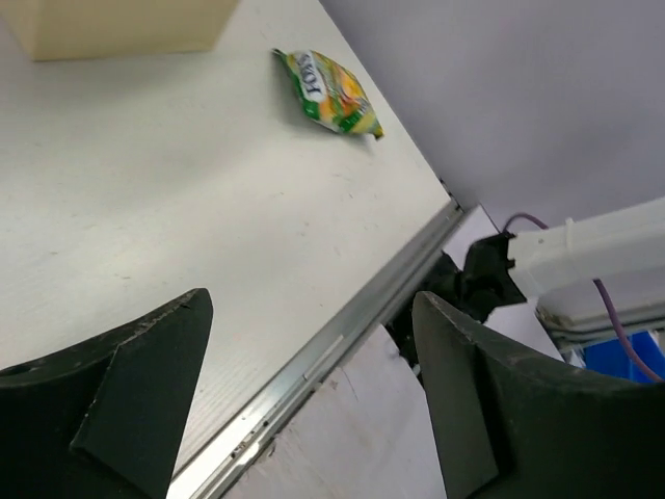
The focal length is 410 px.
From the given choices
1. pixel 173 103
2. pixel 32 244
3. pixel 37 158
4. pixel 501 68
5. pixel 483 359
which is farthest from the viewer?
pixel 501 68

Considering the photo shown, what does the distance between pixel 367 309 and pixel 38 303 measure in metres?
0.34

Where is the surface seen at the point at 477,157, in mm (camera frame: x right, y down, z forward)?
(276, -173, 734)

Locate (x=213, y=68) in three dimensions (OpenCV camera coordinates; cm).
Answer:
(-13.7, -22.8, 49.8)

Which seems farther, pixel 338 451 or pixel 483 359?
pixel 338 451

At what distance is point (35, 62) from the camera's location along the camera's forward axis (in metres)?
0.37

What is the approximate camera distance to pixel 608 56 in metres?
0.57

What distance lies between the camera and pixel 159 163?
16.13 inches

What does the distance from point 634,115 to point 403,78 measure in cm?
36.1

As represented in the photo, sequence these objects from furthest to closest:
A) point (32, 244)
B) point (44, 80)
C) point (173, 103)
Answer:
point (173, 103)
point (44, 80)
point (32, 244)

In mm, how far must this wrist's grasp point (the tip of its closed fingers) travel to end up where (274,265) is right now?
306

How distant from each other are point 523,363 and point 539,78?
2.251 ft

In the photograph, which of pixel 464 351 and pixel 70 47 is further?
pixel 70 47

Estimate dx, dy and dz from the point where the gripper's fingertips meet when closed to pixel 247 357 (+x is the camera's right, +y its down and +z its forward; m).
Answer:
(-0.069, 0.084, 0.246)

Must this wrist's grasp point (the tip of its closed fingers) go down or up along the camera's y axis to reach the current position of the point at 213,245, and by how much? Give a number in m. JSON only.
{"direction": "up", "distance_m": 0.025}

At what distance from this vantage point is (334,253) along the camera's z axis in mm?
512

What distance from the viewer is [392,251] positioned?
0.58 m

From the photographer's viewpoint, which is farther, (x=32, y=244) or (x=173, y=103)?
(x=173, y=103)

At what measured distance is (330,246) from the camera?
1.683 feet

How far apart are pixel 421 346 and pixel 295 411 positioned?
0.30 meters

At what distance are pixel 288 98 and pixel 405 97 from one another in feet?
0.93

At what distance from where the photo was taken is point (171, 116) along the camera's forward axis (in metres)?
0.44

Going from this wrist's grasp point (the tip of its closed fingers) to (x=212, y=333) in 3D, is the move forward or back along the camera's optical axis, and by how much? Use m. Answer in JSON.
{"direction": "forward", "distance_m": 0.233}

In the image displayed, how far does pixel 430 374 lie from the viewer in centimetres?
12.4

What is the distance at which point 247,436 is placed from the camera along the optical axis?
0.37 metres

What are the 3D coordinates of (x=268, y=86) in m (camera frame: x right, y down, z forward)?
(-0.075, -0.224, 0.548)

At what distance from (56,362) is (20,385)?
0.070 feet
